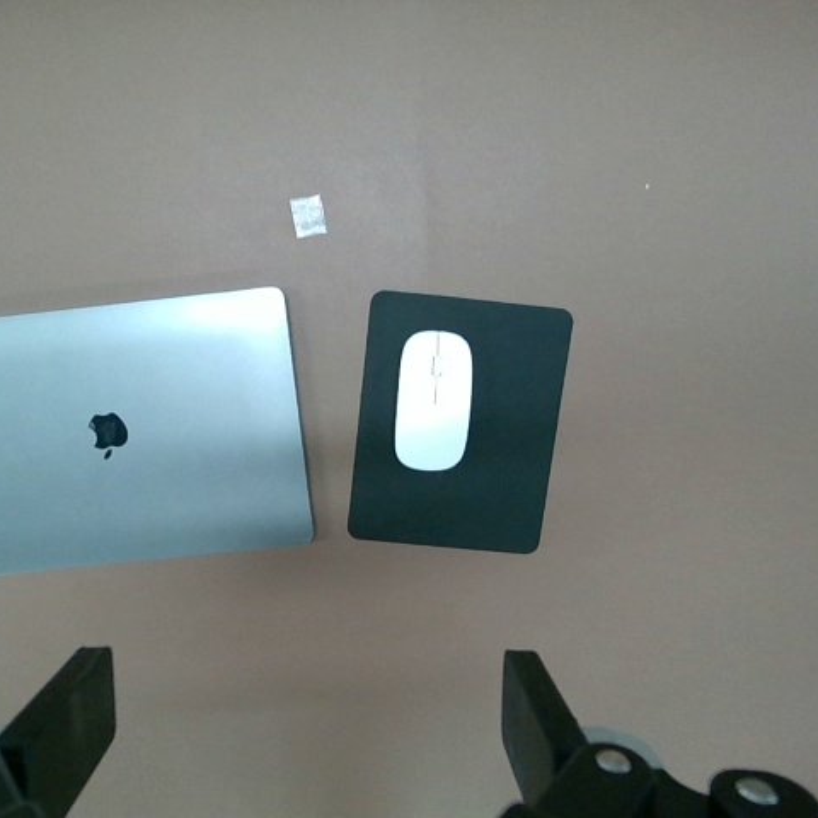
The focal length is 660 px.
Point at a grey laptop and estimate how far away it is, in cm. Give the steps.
Position in the image: (116, 433)
Edges: (95, 308), (123, 560)
Apparent span = sqrt((123 - 95)^2 + (560 - 308)^2) = 254 px
Real span: about 20.7 cm
Distance from the camera = focal length * real span / apparent span = 660 * 20.7 / 254 = 53.8 cm
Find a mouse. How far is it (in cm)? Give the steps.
Position in the image: (435, 365)
Edges: (428, 471), (438, 332)
Apparent span = sqrt((438 - 428)^2 + (471 - 332)^2) = 139 px
Real span: about 11.4 cm
Distance from the camera = focal length * real span / apparent span = 660 * 11.4 / 139 = 54.1 cm
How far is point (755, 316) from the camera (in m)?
0.53
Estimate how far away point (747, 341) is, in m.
0.53
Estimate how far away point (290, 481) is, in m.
0.54
